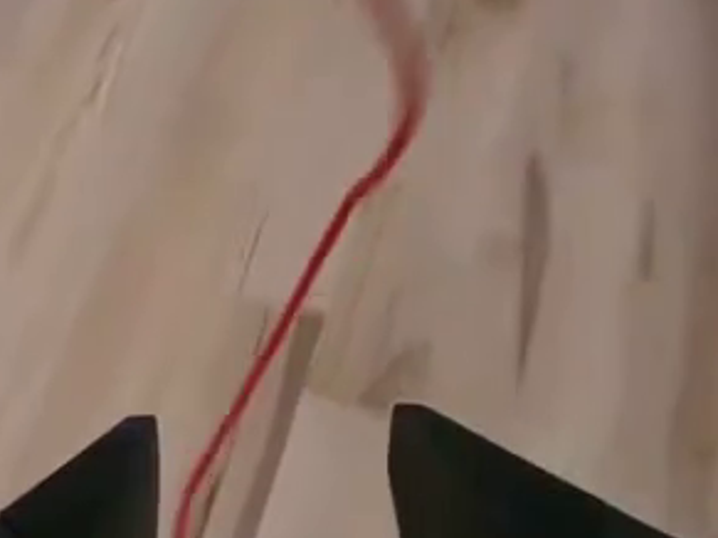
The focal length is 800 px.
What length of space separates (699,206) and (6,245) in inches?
10.61

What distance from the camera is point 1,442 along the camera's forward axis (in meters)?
0.263

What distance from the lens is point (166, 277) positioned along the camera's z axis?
11.88 inches

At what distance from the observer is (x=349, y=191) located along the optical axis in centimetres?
32.8

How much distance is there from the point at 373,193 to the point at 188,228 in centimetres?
7.5

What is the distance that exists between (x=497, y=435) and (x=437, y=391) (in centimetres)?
2.4

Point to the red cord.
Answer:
(319, 255)

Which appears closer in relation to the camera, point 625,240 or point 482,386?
point 482,386

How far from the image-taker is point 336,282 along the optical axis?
12.07 inches

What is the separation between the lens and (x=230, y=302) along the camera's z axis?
29.9cm

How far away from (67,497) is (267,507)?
19.8 cm

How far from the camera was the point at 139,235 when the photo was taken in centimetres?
31.1

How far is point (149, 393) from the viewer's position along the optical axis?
0.278 meters

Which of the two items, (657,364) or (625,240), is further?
(625,240)

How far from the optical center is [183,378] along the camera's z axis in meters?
0.282

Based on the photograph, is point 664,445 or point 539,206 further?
point 539,206

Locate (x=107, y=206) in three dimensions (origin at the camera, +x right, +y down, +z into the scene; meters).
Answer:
(-0.103, -0.026, 0.316)

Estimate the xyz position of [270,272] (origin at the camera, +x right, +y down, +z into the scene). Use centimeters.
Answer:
(-3.5, 0.2, 30.7)
